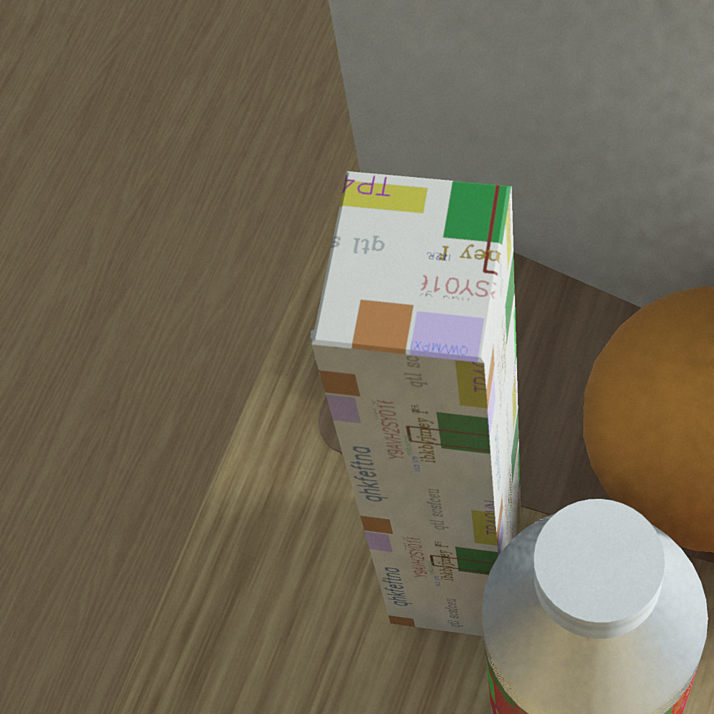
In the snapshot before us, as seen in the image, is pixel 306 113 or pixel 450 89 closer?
pixel 450 89

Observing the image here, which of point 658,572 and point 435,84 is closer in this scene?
point 658,572

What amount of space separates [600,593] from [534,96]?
16.8 cm

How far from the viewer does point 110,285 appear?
4.403ft

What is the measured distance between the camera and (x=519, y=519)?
511mm

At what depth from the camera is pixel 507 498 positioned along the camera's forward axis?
440mm

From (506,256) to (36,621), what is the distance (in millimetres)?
937

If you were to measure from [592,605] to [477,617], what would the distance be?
0.122m

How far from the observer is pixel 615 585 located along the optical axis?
36.5cm

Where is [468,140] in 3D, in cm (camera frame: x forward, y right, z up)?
(51.1, 3.6, 6.9)

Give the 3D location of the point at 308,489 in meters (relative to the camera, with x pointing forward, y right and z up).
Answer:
(0.528, -0.016, -0.044)

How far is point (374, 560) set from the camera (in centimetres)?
44.9

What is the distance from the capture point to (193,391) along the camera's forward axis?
1.289m

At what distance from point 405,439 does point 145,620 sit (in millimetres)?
877

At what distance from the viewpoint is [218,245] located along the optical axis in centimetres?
134.9

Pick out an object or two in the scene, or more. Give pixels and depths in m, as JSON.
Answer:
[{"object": "box", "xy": [425, 385], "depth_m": 0.338}]

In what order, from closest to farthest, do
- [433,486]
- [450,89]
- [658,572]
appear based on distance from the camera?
1. [658,572]
2. [433,486]
3. [450,89]

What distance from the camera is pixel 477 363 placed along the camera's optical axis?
324 millimetres
